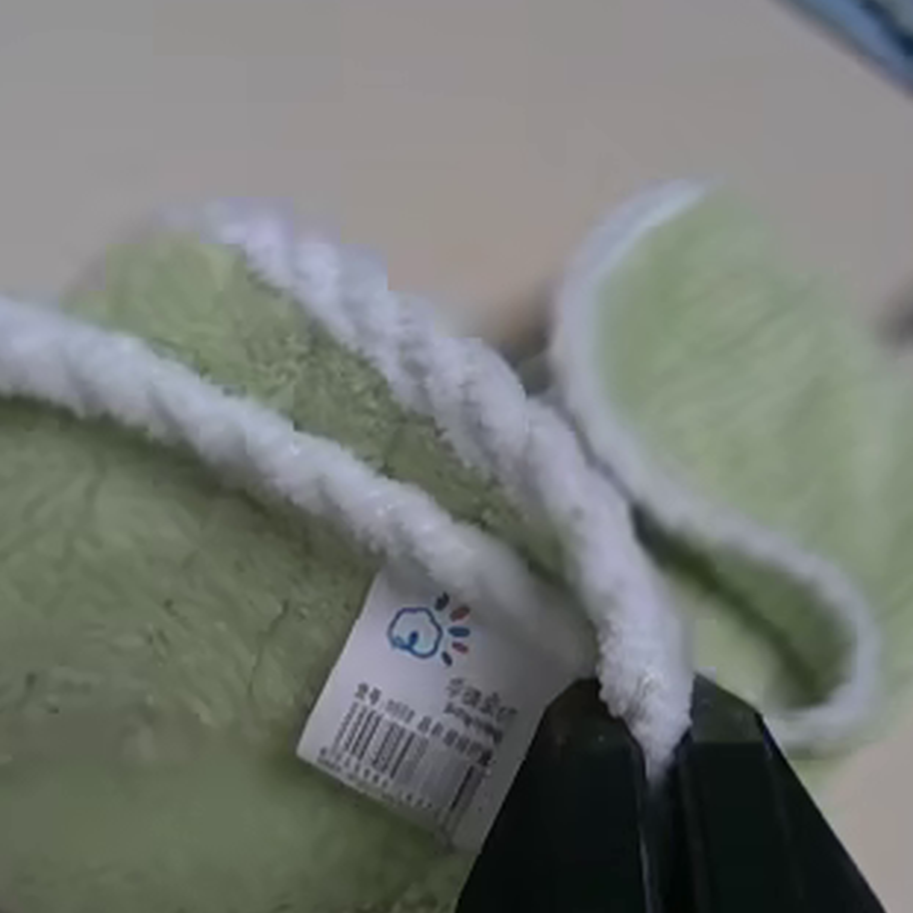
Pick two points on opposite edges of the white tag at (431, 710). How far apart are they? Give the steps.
True size ≈ 2.4 cm
Opposite edges: (382, 800), (487, 609)
Size in the image = √((487 - 382)² + (800 - 609)²) = 218 px
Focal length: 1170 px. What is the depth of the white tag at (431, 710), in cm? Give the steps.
Distance = focal length × true size / size in the image = 1170 × 2.4 / 218 = 12.9 cm
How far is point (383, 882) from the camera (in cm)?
12.9
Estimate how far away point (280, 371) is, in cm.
12.7
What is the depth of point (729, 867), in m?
0.09
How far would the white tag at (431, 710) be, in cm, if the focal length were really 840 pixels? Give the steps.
Distance = focal length × true size / size in the image = 840 × 2.4 / 218 = 9.2 cm
